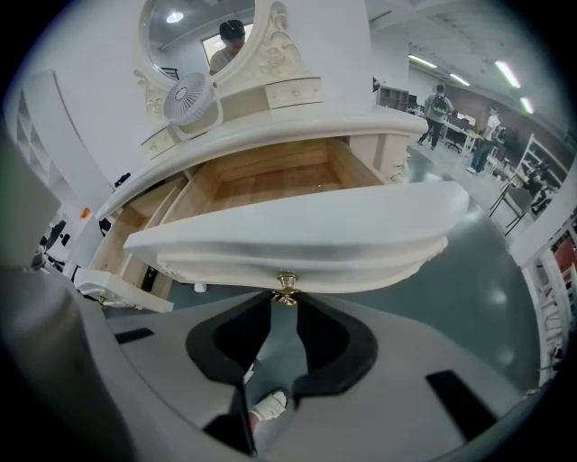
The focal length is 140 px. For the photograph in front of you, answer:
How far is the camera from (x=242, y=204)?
275 millimetres

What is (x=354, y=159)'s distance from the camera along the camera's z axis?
18.4 cm

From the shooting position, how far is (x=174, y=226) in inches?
4.31

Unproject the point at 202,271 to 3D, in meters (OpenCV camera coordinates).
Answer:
(-0.096, 0.048, 0.136)

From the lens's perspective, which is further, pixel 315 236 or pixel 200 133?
pixel 200 133

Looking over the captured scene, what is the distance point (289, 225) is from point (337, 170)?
0.741ft

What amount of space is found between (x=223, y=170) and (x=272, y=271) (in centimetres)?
32.1

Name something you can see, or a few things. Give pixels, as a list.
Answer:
- small brass knob (285, 290)

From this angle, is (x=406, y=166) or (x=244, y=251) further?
(x=406, y=166)

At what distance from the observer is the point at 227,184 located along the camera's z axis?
334 millimetres

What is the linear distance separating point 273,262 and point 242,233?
35 millimetres

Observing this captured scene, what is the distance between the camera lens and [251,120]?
0.254m

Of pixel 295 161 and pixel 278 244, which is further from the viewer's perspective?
pixel 295 161

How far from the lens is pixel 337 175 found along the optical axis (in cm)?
26.6

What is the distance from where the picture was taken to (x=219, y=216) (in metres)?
0.106

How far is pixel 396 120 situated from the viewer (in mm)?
149

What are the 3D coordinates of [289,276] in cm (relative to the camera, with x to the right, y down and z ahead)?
(0.2, 4.5, 12.4)

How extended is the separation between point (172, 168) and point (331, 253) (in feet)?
0.961
